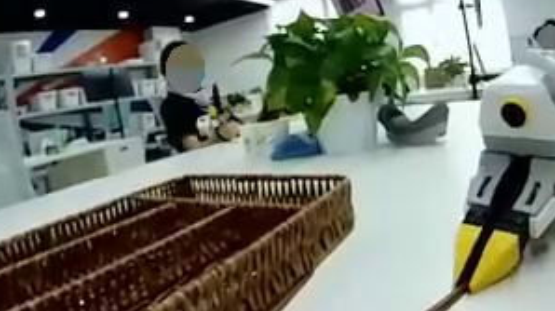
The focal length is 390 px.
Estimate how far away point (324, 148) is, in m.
0.848
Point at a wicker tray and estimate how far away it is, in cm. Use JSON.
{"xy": [114, 300], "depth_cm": 25.8}
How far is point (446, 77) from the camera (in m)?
3.302
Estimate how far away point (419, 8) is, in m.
4.137
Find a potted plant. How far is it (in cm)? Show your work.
Position in the image: (334, 67)
Endpoints: (279, 26), (378, 102)
Apparent size = sqrt((378 - 279)^2 + (102 - 26)^2) = 125 px
Actual size: about 25.9 cm
Distance from the camera = focal length * actual size / apparent size = 390 * 25.9 / 125 = 80.8 cm
